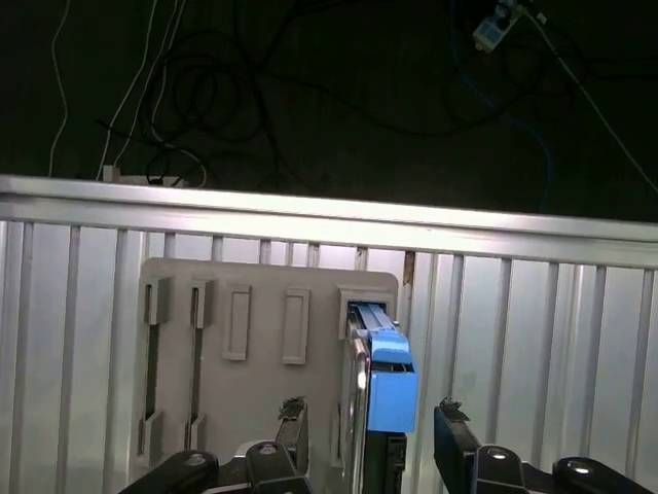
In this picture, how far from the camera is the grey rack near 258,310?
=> 326 mm
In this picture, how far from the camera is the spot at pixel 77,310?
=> 334 mm
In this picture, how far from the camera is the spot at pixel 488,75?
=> 1132 mm
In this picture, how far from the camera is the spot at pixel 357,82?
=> 1136 mm
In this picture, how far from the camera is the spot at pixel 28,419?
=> 339 mm
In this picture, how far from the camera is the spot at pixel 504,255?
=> 333 mm
